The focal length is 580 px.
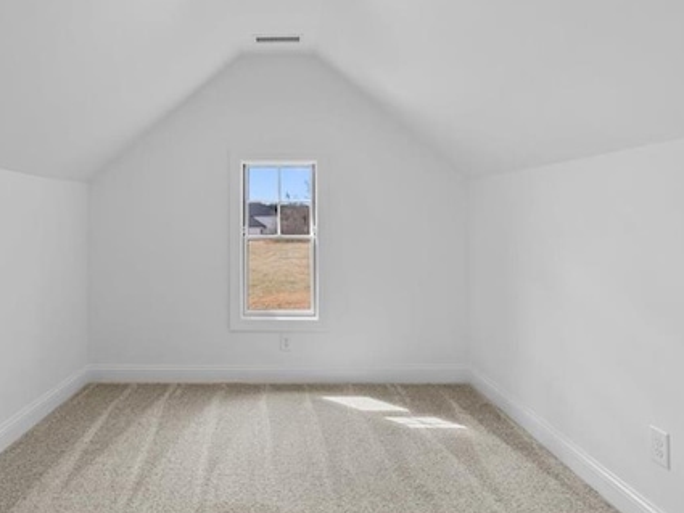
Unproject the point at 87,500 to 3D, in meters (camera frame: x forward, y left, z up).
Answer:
(2.43, 1.11, -1.07)

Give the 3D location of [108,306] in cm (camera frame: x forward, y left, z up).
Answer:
(433, 182, -39)

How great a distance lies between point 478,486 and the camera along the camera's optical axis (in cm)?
278

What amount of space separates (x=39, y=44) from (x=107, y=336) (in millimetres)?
2708

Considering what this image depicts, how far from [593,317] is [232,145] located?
2.79 meters

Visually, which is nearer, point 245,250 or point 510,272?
point 510,272

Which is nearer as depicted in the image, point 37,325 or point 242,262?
point 37,325

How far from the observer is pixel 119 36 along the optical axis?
2.60 m

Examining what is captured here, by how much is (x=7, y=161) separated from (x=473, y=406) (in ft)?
10.7

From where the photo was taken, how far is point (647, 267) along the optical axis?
8.04ft

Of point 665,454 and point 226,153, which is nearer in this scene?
point 665,454

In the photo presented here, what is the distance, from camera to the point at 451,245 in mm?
4597

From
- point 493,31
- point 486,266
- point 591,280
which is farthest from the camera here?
point 486,266

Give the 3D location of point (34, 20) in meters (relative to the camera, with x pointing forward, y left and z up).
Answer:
(2.00, 1.13, 0.87)

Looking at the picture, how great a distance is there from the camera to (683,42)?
5.65 ft

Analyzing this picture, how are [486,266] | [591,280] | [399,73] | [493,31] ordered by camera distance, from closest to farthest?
[493,31] < [591,280] < [399,73] < [486,266]

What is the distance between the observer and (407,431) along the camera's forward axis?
3498mm

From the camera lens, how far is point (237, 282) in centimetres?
442

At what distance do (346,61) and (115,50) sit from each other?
5.73 feet

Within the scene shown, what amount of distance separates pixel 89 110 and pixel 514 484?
2911 mm

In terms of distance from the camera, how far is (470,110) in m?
3.23

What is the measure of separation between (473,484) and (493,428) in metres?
0.85

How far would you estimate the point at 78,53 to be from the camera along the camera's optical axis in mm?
2456
